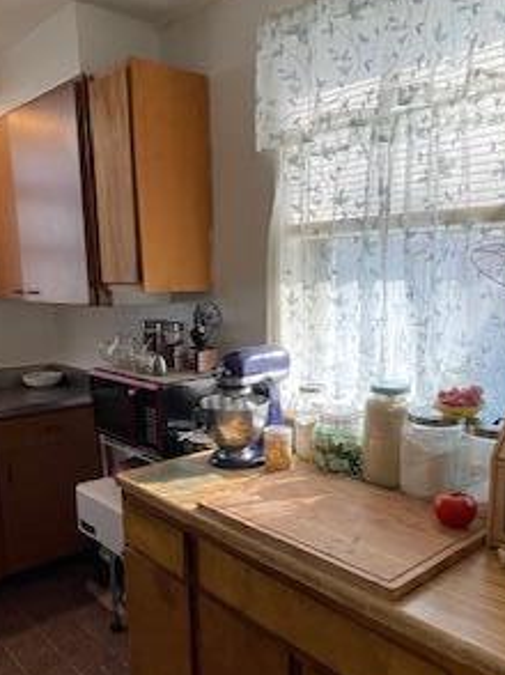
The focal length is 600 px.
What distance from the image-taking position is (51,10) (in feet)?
8.25

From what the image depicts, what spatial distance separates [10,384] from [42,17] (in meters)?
1.69

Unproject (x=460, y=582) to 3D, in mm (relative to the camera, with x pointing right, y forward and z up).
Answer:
(388, 1044, -459)

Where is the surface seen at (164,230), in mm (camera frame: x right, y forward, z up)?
(-316, 2263, 370)

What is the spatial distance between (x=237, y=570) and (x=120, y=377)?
1.23 metres

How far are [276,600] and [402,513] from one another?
1.18 feet

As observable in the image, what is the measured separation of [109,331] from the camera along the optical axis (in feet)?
9.47

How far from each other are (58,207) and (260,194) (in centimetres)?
87

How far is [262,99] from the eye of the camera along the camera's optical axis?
206 cm

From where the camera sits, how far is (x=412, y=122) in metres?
1.65

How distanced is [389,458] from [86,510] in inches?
50.0

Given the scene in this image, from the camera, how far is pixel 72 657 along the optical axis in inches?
82.6

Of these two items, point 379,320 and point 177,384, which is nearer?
point 379,320

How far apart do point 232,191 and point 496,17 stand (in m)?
1.08

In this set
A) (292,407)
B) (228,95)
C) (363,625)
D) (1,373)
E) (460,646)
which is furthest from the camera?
(1,373)

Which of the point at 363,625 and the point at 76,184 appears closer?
the point at 363,625

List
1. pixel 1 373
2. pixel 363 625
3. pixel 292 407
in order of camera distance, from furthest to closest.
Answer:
pixel 1 373 → pixel 292 407 → pixel 363 625

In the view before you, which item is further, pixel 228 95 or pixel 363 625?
pixel 228 95

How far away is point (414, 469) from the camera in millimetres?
1419

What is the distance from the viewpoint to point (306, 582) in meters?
1.10

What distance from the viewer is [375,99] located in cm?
173

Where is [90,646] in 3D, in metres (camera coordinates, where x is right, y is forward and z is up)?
(-0.61, 2.17, -1.18)

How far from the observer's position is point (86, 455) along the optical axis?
2.75 m
